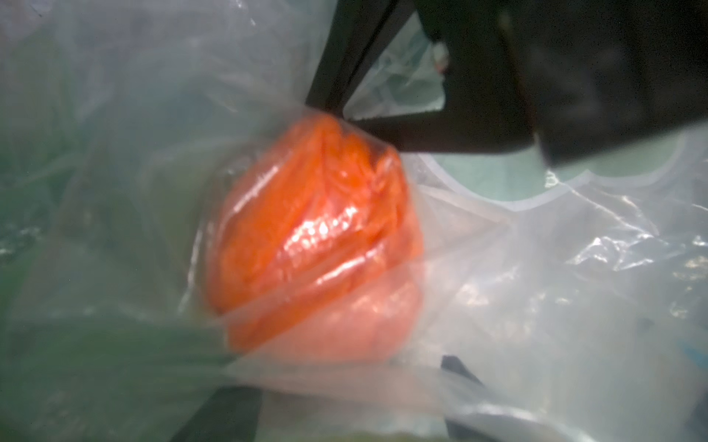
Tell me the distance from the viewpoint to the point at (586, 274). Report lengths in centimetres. The camera is 13.9 cm from the point at (586, 274).
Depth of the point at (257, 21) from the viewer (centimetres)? Estimated at 10.6 cm.
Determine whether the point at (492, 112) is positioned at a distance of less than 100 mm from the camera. Yes
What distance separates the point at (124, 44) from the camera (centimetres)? Close to 9.3 cm.
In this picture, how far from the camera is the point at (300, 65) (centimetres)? The depth is 11.1 cm.
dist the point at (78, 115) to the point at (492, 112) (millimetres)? Best guess: 134 mm.
